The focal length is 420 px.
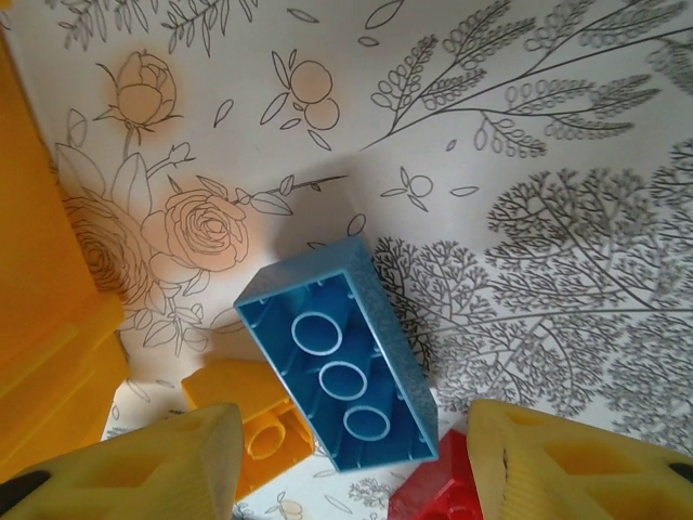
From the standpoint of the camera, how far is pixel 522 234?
0.109 m

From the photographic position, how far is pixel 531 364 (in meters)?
0.126

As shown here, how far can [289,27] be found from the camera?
96 mm

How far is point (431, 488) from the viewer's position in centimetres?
13.7

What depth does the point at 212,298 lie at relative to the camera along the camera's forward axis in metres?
0.134

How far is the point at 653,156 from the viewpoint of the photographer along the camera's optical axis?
0.313ft

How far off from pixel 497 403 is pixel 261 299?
0.197 ft

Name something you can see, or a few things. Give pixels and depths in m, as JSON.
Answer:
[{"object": "upturned blue lego", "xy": [338, 358], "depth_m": 0.108}, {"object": "orange bin", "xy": [33, 270], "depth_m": 0.114}]

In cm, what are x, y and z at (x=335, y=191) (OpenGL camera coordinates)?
(-0.4, 1.8, -11.2)

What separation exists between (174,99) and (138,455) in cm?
8.3

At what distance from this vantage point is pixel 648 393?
0.124 metres

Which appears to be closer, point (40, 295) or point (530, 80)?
point (530, 80)

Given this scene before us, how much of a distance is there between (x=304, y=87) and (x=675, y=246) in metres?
0.099

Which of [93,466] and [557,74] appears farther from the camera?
[557,74]

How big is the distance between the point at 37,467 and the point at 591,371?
0.133m

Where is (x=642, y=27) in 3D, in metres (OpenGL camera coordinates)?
(0.060, 0.047, -0.085)

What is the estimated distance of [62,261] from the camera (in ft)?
0.408

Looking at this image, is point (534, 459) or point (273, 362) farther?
point (273, 362)
